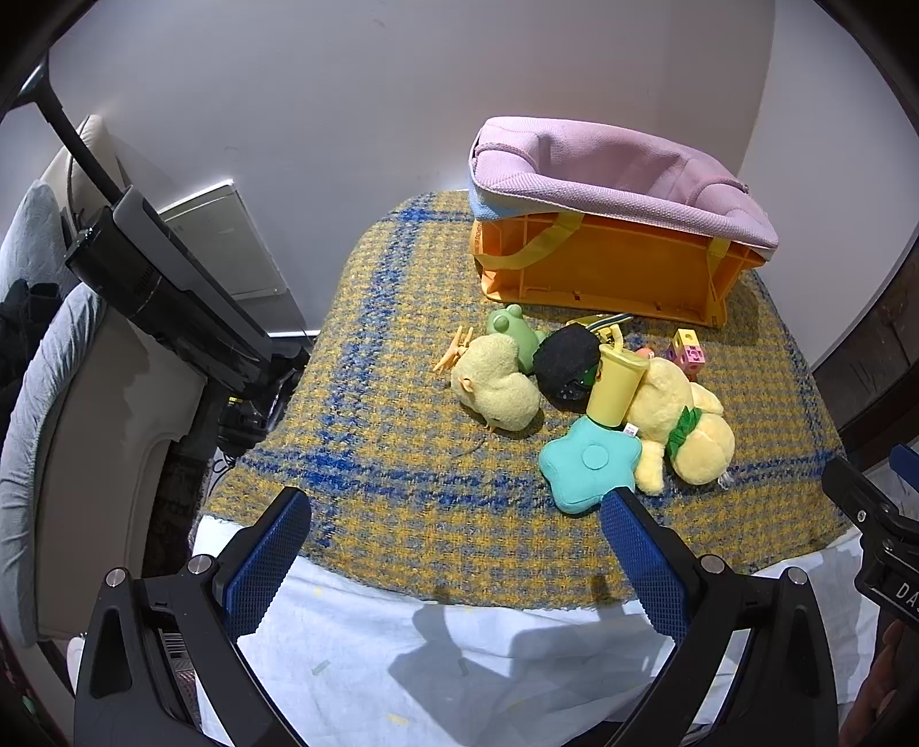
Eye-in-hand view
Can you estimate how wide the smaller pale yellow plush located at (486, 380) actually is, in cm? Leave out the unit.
5.3
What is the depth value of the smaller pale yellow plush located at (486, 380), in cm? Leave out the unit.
27.0
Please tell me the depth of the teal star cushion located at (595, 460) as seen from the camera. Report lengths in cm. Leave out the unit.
24.4
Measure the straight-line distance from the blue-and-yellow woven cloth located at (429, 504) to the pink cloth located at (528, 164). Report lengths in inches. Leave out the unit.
12.0
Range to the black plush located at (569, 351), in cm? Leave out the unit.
26.7
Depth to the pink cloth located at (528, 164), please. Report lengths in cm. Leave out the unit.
26.6
